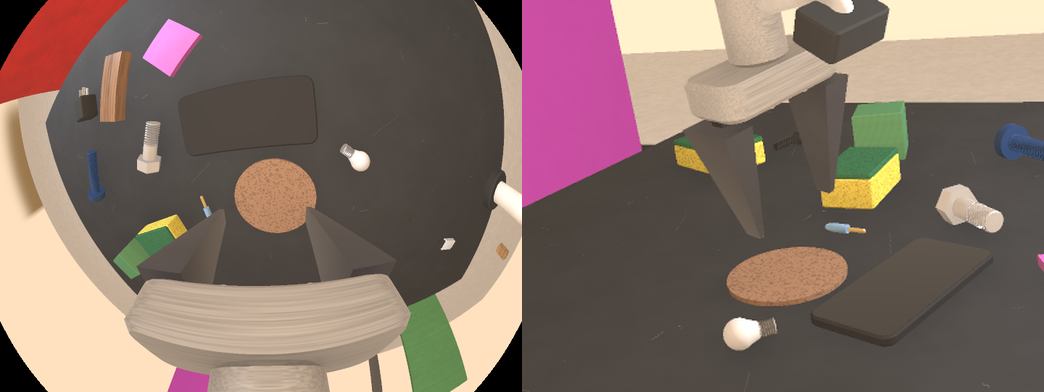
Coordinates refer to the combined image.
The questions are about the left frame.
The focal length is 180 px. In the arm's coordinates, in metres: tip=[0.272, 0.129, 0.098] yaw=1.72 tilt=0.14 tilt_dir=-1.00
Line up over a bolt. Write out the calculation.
Bolt: pixel (150, 149)
Spot straight below the gripper: (270, 191)
Error right in the picture ≈ -0.144 m
Error up in the picture ≈ 0.062 m
Picture right, in the arm's axes = (cos(yaw), sin(yaw)) = (cos(1.72), sin(1.72)) = (-0.149, 0.989)
Picture up, in the arm's axes = (-sin(yaw), cos(yaw)) = (-0.989, -0.149)
Move = error right × picture right + error up × picture up = -0.144 × (-0.149, 0.989) + 0.062 × (-0.989, -0.149) = (-0.040, -0.152) m
Target = tip + move = (0.272, 0.129) + (-0.040, -0.152) = (0.232, -0.023) m
Distance to move = √((-0.040)² + (-0.152)²) = 0.157 m
Lined up before the move (within 0.02 m)? 0.157 ≥ 0.02, so no
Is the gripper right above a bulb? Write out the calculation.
Bulb: pixel (356, 157)
Spot straight below the gripper: (270, 191)
Error right in the picture ≈ 0.093 m
Error up in the picture ≈ 0.048 m
Picture right, in the arm's axes = (cos(yaw), sin(yaw)) = (cos(1.72), sin(1.72)) = (-0.149, 0.989)
Picture up, in the arm's axes = (-sin(yaw), cos(yaw)) = (-0.989, -0.149)
Move = error right × picture right + error up × picture up = 0.093 × (-0.149, 0.989) + 0.048 × (-0.989, -0.149) = (-0.061, 0.085) m
Target = tip + move = (0.272, 0.129) + (-0.061, 0.085) = (0.211, 0.214) m
Distance to move = √((-0.061)² + 0.085²) = 0.105 m
Lined up (within 0.02 m)? 0.105 ≥ 0.02, so no
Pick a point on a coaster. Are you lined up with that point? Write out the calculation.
Coaster: pixel (275, 195)
Spot straight below the gripper: (270, 191)
Error right in the picture ≈ 0.005 m
Error up in the picture ≈ -0.006 m
Picture right, in the arm's axes = (cos(yaw), sin(yaw)) = (cos(1.72), sin(1.72)) = (-0.149, 0.989)
Picture up, in the arm's axes = (-sin(yaw), cos(yaw)) = (-0.989, -0.149)
Move = error right × picture right + error up × picture up = 0.005 × (-0.149, 0.989) + (-0.006) × (-0.989, -0.149) = (0.005, 0.006) m
Target = tip + move = (0.272, 0.129) + (0.005, 0.006) = (0.277, 0.135) m
Distance to move = √(0.005² + 0.006²) = 0.008 m
Lined up (within 0.02 m)? 0.008 < 0.02, so yes
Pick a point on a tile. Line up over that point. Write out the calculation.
Tile: pixel (171, 47)
Spot straight below the gripper: (270, 191)
Error right in the picture ≈ -0.110 m
Error up in the picture ≈ 0.187 m
Picture right, in the arm's axes = (cos(yaw), sin(yaw)) = (cos(1.72), sin(1.72)) = (-0.149, 0.989)
Picture up, in the arm's axes = (-sin(yaw), cos(yaw)) = (-0.989, -0.149)
Move = error right × picture right + error up × picture up = -0.110 × (-0.149, 0.989) + 0.187 × (-0.989, -0.149) = (-0.169, -0.137) m
Target = tip + move = (0.272, 0.129) + (-0.169, -0.137) = (0.103, -0.008) m
Distance to move = √((-0.169)² + (-0.137)²) = 0.218 m
Lined up before the move (within 0.02 m)? 0.218 ≥ 0.02, so no
